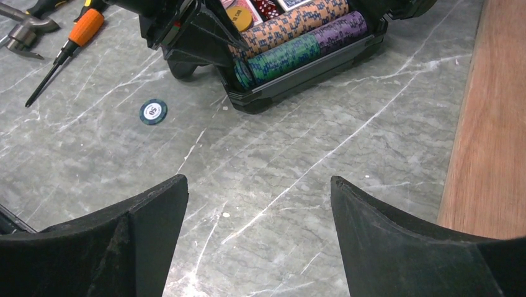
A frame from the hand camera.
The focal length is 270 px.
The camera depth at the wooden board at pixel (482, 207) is 27.8cm.
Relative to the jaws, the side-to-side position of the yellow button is 3.4cm to the left.
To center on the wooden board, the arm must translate right.
